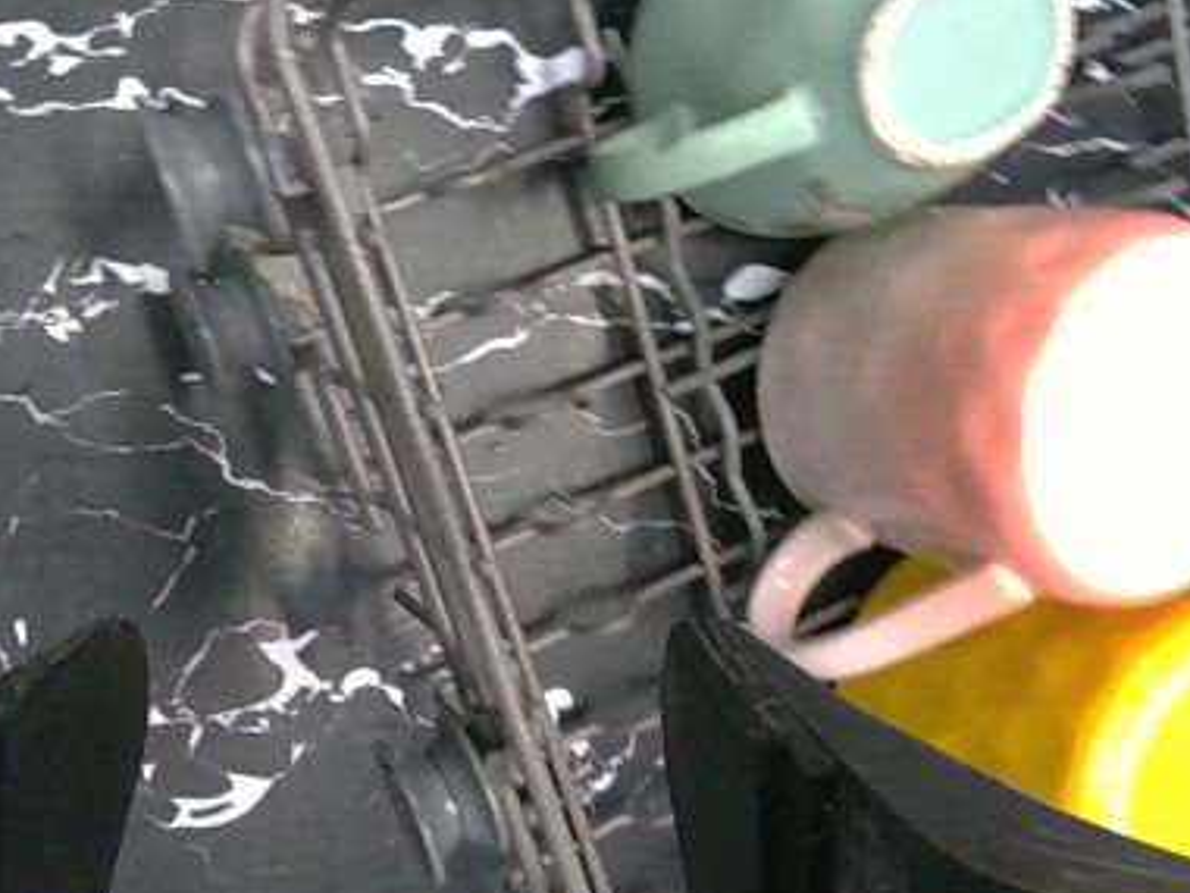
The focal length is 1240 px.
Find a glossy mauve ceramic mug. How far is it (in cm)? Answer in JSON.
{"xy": [1044, 402], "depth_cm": 23.7}
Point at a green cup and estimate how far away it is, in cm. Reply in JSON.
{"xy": [850, 36], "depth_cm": 24.0}
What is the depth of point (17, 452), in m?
0.28
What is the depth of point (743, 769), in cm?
11.1
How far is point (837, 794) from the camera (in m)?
0.09
